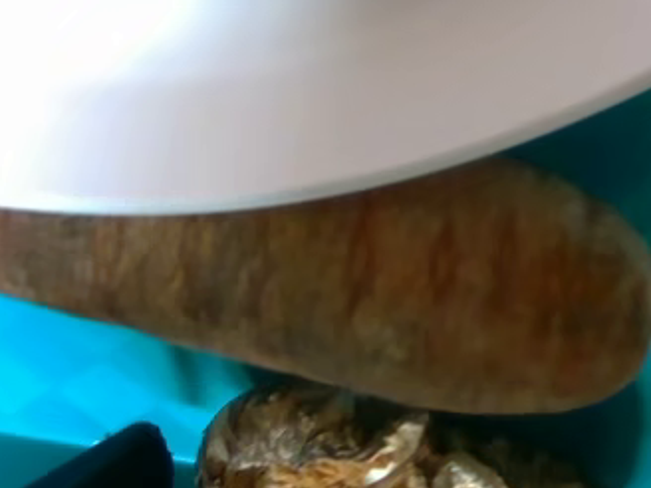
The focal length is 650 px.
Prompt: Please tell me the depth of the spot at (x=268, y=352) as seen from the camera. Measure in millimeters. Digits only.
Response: 64

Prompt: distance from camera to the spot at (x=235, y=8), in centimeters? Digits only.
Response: 6.6

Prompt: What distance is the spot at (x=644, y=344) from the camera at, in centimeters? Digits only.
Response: 5.8

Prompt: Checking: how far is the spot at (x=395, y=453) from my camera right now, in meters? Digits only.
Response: 0.082

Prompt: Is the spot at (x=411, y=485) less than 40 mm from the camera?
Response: No.

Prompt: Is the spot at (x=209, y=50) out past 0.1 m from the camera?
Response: No.

